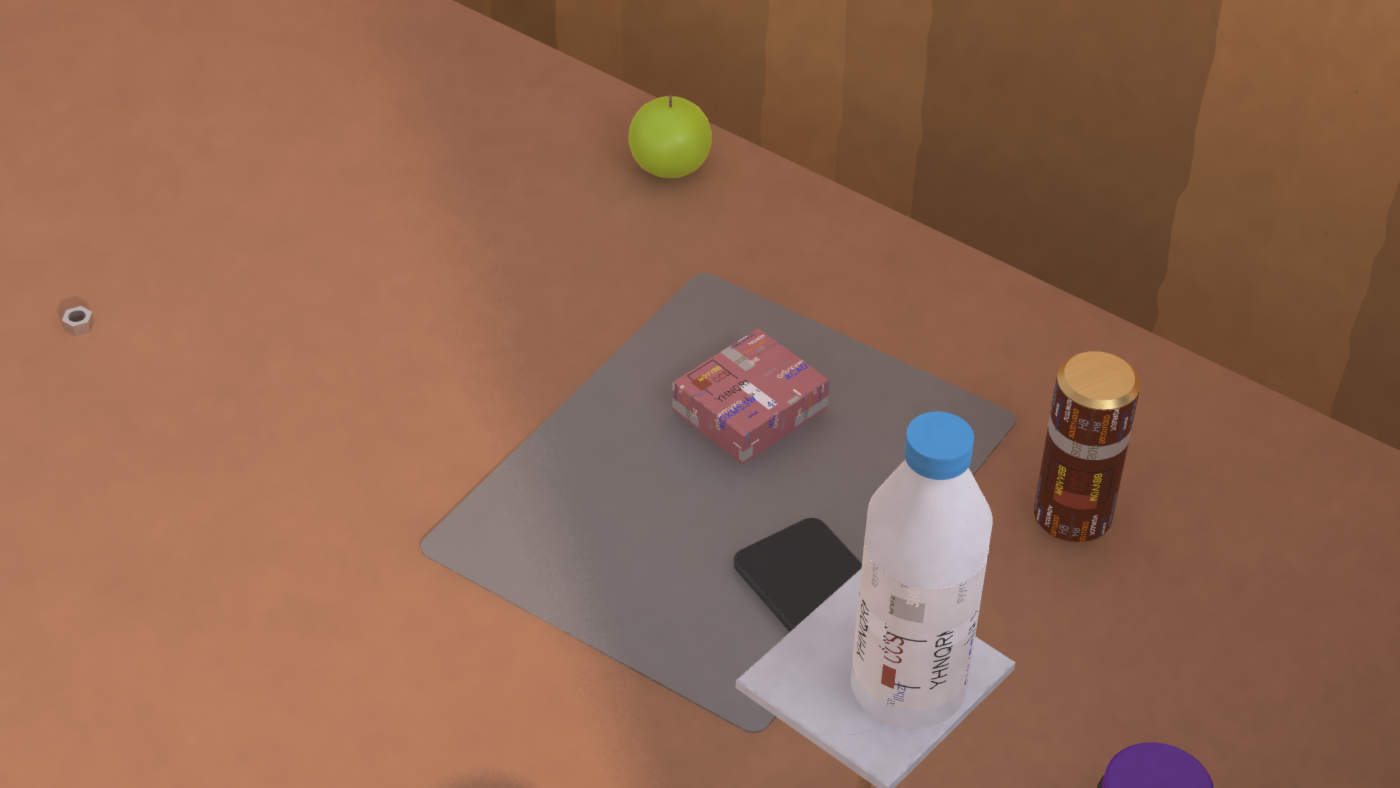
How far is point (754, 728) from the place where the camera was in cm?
142.8

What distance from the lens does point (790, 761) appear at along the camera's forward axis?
1.41 metres

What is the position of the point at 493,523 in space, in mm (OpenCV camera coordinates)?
(-139, 87, 1547)

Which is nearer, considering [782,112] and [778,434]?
[778,434]

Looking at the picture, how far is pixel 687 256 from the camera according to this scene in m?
1.75

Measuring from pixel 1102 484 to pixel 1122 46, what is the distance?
433 mm

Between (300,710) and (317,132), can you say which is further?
(317,132)

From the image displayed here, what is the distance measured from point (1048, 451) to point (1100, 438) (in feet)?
0.15

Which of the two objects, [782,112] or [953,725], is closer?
[953,725]

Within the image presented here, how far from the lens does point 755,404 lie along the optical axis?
159.0 centimetres

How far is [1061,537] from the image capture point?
154.0 cm

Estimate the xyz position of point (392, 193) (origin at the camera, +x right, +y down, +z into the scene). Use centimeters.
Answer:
(-24.0, -15.6, 179.5)

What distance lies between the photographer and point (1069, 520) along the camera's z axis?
5.008ft

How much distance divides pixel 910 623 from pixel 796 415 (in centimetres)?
54.2

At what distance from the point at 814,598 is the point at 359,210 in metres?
0.52

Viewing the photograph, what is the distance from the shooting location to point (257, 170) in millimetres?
1812

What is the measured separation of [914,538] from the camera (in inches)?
40.87

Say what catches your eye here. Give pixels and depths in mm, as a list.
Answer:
- nut (78, 316): 1682 mm
- box (750, 395): 1597 mm
